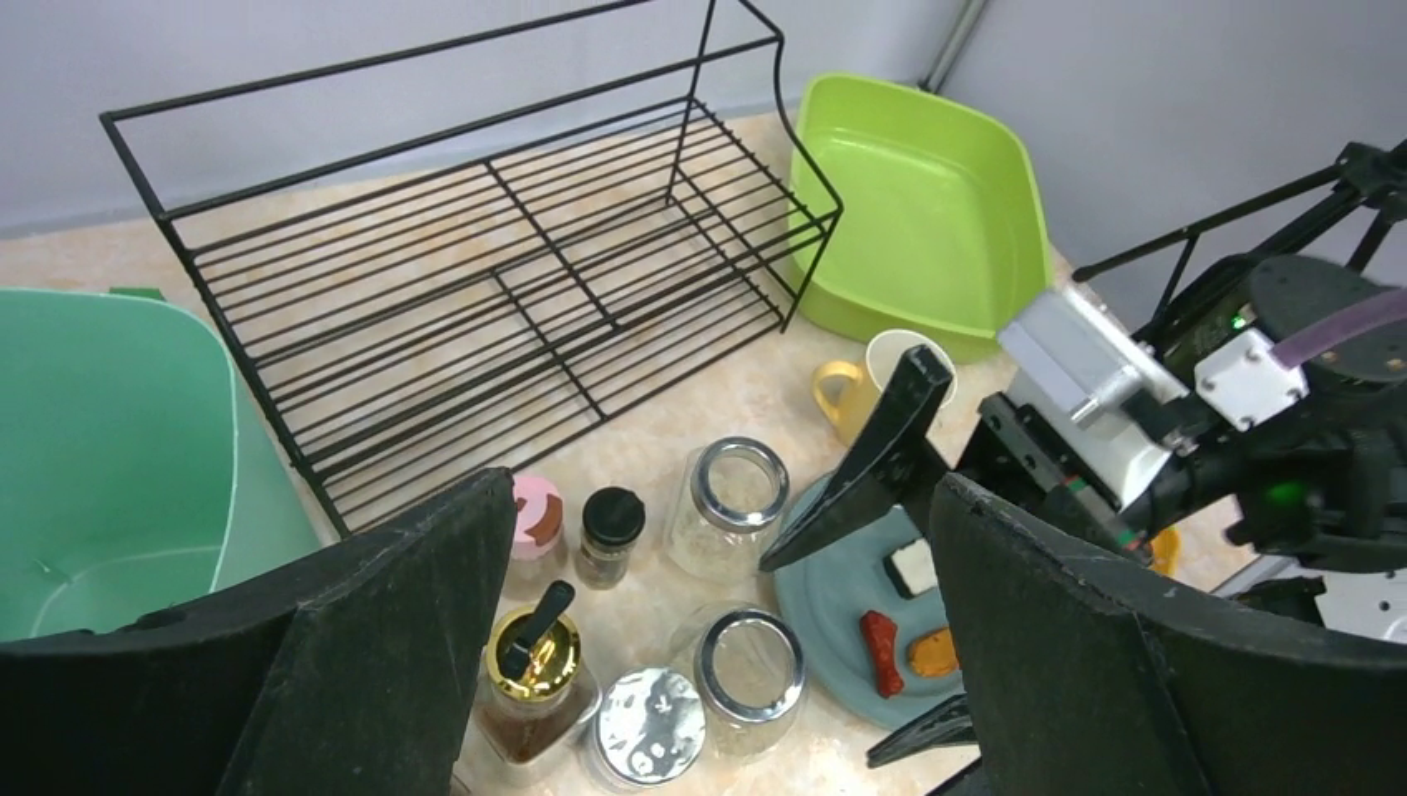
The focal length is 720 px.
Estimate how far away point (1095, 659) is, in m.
0.083
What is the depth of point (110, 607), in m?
0.466
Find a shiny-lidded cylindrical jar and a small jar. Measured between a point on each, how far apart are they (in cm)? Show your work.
Shiny-lidded cylindrical jar: pixel (735, 647), depth: about 44.2 cm
Small jar: pixel (735, 488), depth: about 50.1 cm
Gap in the image plane: about 9.1 cm
Depth gap = 50.1 - 44.2 = 5.9 cm
Total distance = sqrt(gap in the image plane^2 + depth gap^2) = sqrt(9.1^2 + 5.9^2) = 10.8 cm
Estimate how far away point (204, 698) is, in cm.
6.1
